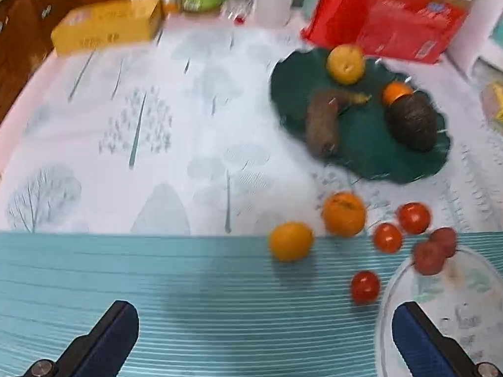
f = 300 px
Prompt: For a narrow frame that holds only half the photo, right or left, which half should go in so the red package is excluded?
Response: Left.

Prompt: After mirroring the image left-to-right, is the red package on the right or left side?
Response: Left.

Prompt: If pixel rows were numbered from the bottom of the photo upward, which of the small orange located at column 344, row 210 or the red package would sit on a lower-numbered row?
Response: The small orange.

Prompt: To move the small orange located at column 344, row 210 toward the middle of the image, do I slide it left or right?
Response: Left.

